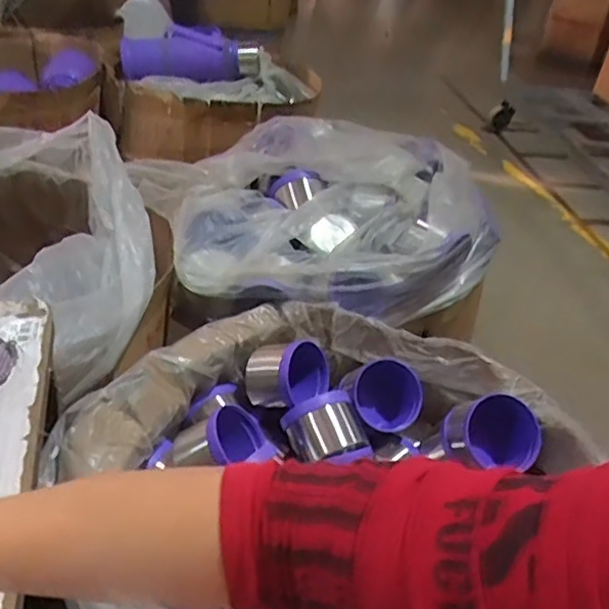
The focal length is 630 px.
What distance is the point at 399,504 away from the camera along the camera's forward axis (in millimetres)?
293

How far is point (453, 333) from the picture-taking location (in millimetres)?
1192

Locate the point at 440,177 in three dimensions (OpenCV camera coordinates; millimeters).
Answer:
(255, -238, 1176)

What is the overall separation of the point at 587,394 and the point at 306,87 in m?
1.21

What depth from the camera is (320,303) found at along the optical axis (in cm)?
97.9

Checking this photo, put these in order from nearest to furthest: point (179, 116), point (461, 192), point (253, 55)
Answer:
point (461, 192) → point (179, 116) → point (253, 55)

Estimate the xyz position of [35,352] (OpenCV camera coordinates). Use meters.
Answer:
(-0.279, 0.049, 0.651)

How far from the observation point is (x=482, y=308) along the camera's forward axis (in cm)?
173.1

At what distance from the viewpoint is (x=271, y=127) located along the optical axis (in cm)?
130.8

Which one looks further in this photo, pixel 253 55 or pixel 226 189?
pixel 253 55

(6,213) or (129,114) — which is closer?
(6,213)

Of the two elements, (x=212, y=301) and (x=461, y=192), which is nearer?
(x=212, y=301)

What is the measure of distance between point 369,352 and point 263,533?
661mm

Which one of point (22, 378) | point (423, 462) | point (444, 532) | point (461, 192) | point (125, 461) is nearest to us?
point (444, 532)

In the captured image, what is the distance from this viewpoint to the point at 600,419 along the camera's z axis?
167.7 centimetres

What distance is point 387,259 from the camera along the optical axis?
39.49 inches

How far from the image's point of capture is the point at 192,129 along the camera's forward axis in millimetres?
1702

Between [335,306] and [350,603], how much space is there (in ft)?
2.32

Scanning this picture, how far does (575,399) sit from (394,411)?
0.92 metres

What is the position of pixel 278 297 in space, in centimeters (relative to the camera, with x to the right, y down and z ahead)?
(-4.1, -1.0, 98.1)

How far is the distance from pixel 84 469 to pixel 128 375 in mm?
134

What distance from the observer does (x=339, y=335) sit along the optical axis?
962 millimetres

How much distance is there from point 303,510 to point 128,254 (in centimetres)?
75.2
